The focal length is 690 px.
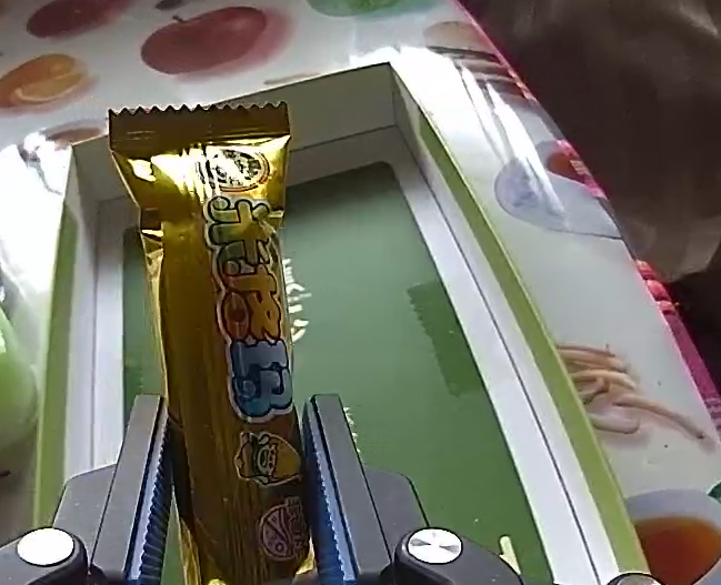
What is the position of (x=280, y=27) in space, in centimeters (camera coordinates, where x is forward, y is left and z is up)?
(39.4, 4.5, 16.2)

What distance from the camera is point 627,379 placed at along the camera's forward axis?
21.3 centimetres

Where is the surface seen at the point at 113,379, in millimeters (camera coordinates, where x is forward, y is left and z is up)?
(234, 88, -32)

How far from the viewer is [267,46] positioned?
382 mm

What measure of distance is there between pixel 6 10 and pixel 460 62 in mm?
408

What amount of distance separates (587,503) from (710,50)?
1.471 ft

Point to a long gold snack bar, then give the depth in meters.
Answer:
[239, 361], 0.107 meters

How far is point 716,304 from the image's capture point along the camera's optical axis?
1.837 ft

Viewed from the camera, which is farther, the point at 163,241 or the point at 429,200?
the point at 429,200

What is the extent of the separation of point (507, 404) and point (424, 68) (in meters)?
0.198

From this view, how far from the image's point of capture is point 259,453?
4.12 inches

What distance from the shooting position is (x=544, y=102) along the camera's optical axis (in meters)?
0.597

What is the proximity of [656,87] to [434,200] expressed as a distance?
0.353 m

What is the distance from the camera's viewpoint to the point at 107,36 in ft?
1.396

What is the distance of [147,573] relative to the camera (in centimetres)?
7.9

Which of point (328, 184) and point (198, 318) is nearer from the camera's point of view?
point (198, 318)

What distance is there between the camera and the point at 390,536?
0.278 feet

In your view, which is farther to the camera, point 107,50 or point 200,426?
point 107,50
